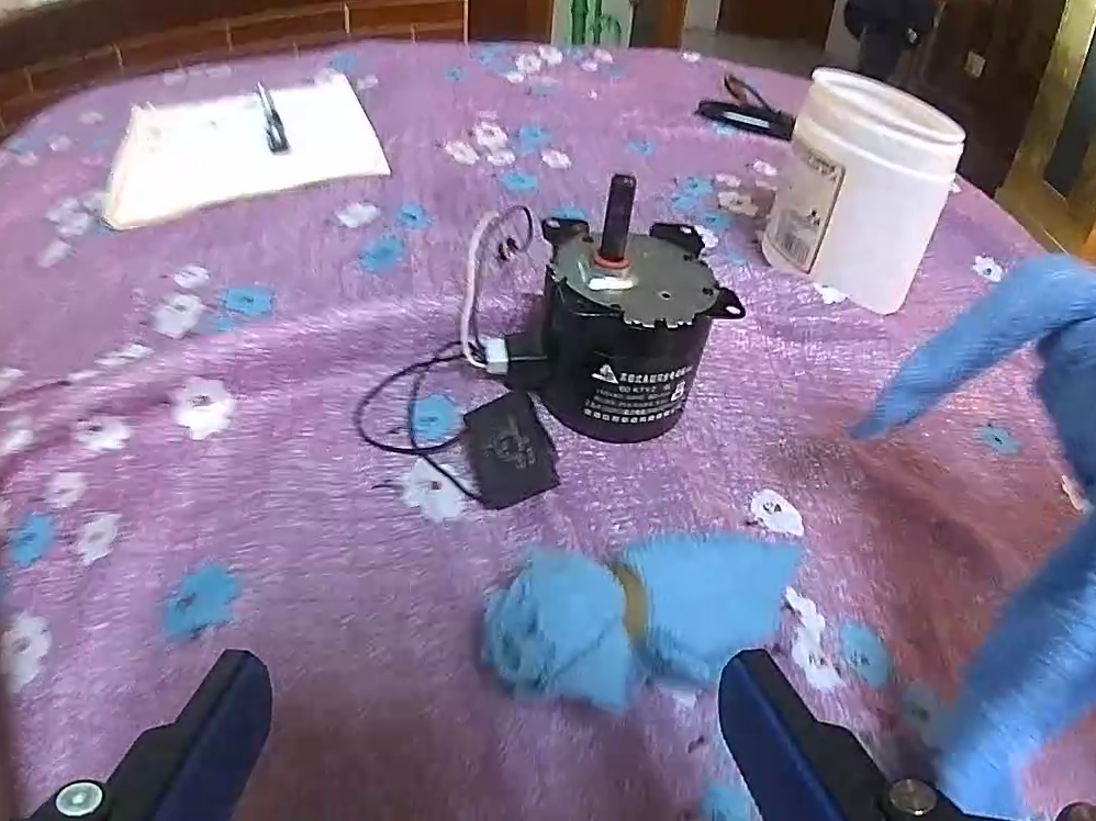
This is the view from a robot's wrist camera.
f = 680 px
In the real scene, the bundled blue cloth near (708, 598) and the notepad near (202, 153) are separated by 16.4 in, point to point.
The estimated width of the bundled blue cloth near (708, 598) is 1.4 in.
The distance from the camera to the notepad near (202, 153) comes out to 15.3 in.
